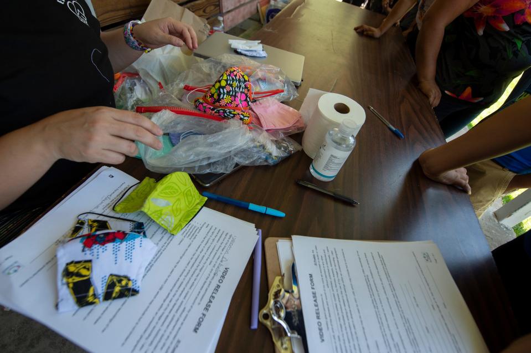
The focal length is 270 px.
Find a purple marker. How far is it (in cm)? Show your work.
Location: (256, 282)
Edges: (253, 329), (259, 229)
Apparent size = √((259 - 253)² + (329 - 229)²) = 100 px
Real size ≈ 12.9 cm
Depth = focal length × real size / apparent size = 270 × 12.9 / 100 = 34.8 cm
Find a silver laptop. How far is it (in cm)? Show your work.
Location: (272, 57)
Edges: (202, 42), (303, 66)
Apparent size = √((303 - 202)² + (66 - 42)²) = 104 px
Real size ≈ 27.9 cm
Depth = focal length × real size / apparent size = 270 × 27.9 / 104 = 72.4 cm
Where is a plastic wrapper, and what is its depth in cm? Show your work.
Location: (212, 146)
Edges: (137, 143), (300, 147)
Apparent size = √((300 - 137)² + (147 - 143)²) = 163 px
Real size ≈ 28.0 cm
Depth = focal length × real size / apparent size = 270 × 28.0 / 163 = 46.4 cm
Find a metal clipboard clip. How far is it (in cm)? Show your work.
Location: (285, 317)
Edges: (278, 276), (290, 352)
Apparent size = √((290 - 278)² + (352 - 276)²) = 77 px
Real size ≈ 9.2 cm
Depth = focal length × real size / apparent size = 270 × 9.2 / 77 = 32.3 cm
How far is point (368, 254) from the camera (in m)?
0.41
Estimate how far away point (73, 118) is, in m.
0.35
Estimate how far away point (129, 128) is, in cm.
36.4
